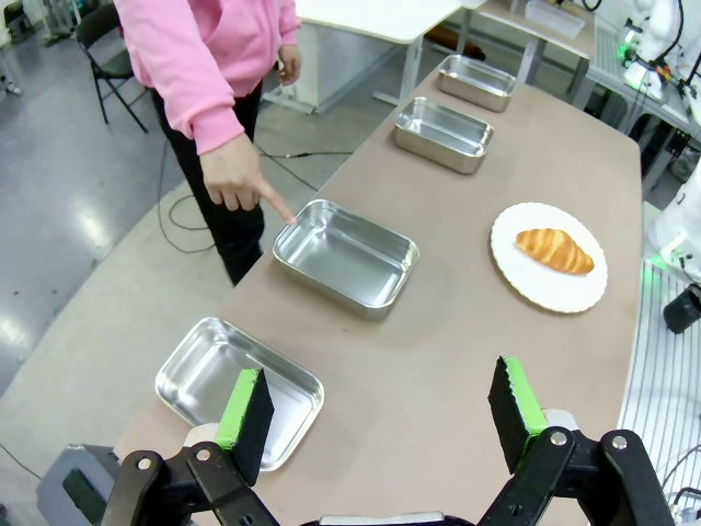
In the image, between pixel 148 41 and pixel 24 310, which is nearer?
pixel 148 41

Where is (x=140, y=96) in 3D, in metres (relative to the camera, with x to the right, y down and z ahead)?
(-1.466, -1.202, 2.330)

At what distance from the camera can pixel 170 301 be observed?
1.547 meters

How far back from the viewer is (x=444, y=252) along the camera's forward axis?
0.616 m

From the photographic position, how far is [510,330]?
1.787 ft

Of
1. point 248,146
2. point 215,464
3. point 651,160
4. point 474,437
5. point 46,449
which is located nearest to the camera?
point 215,464

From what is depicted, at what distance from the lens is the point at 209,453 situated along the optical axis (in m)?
0.099

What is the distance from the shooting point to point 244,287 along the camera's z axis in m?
0.564

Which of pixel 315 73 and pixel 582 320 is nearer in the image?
pixel 582 320

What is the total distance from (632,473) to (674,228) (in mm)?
1050

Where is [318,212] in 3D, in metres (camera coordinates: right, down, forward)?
(-0.049, -0.087, 0.600)

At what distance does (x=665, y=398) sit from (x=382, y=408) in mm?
659

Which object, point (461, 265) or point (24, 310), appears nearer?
point (461, 265)

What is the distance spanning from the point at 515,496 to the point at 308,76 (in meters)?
2.322

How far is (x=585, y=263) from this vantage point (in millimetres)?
584

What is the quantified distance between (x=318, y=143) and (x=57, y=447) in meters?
1.944

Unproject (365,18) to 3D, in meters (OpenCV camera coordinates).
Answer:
(0.049, -0.834, 1.141)

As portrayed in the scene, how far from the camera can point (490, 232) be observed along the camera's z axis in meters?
0.645

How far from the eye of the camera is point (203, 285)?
1.592 meters

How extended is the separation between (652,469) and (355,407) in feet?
1.417

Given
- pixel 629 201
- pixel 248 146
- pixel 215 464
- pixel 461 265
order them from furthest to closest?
pixel 629 201, pixel 461 265, pixel 248 146, pixel 215 464

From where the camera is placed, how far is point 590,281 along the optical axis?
586 millimetres

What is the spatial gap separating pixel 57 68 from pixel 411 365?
13.534 ft
